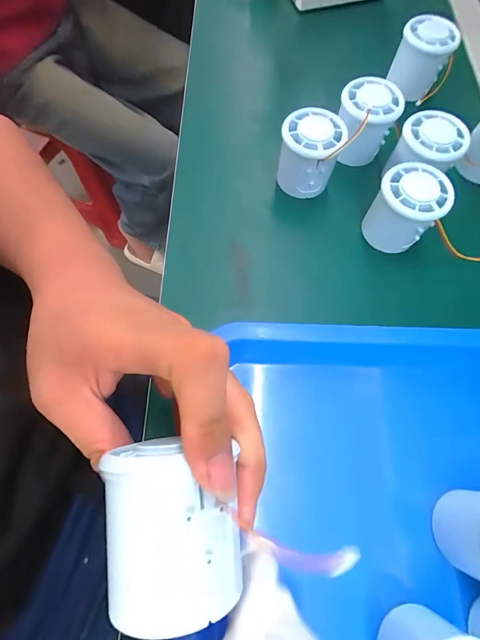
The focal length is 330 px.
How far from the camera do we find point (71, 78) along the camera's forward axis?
64.8 centimetres

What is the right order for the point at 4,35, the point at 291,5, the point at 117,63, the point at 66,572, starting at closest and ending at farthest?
1. the point at 66,572
2. the point at 291,5
3. the point at 4,35
4. the point at 117,63

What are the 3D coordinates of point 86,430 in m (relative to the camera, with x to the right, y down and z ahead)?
(-0.072, 0.052, 0.154)

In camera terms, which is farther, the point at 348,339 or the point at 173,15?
the point at 173,15

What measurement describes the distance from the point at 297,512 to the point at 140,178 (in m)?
0.69

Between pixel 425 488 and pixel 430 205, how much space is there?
8.66 inches

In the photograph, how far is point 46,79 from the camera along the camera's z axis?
2.091 ft

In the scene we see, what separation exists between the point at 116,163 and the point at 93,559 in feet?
2.30

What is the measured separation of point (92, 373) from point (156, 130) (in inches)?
26.65

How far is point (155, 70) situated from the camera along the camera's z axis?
30.07 inches

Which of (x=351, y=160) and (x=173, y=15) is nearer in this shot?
(x=351, y=160)

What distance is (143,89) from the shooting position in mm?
793

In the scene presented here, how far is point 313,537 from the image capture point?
10.00 inches

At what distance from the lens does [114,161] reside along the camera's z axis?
0.71m

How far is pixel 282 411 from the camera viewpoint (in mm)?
273

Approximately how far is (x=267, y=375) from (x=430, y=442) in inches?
5.34

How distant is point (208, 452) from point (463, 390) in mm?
231

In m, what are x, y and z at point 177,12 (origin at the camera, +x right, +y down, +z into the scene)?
(-0.138, -0.683, 0.748)

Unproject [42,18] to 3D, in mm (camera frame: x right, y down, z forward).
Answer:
(-372, -567, 629)

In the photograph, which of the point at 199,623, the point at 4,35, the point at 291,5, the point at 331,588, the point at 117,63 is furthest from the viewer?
the point at 117,63

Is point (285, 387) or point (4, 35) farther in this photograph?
point (4, 35)

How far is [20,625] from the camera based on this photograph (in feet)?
0.87

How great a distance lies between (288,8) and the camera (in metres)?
0.46
